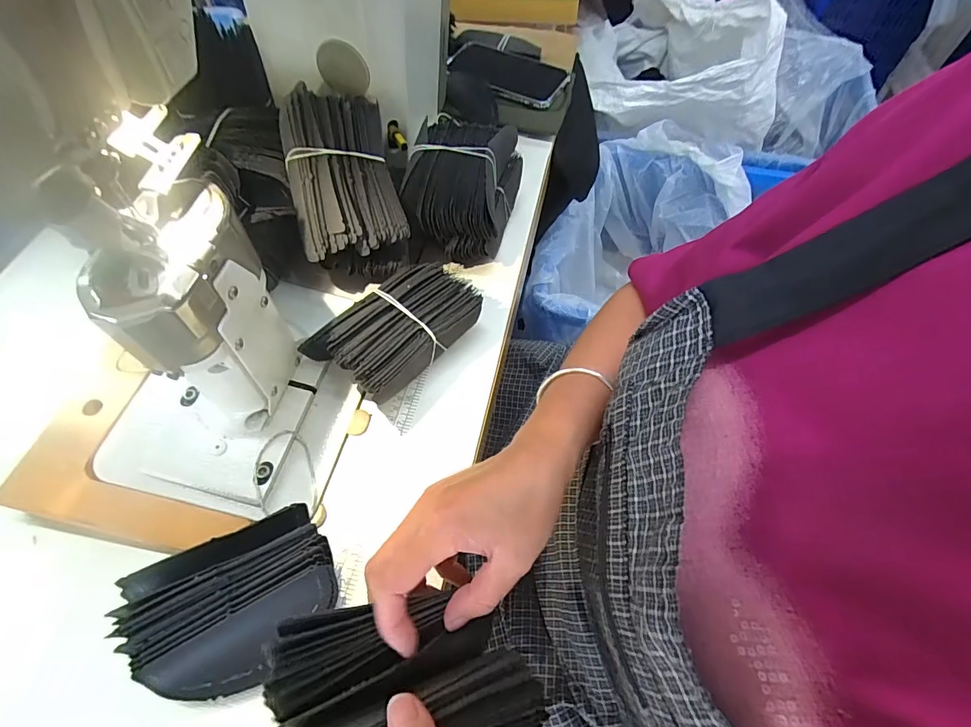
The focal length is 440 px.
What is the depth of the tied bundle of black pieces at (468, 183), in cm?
43.1
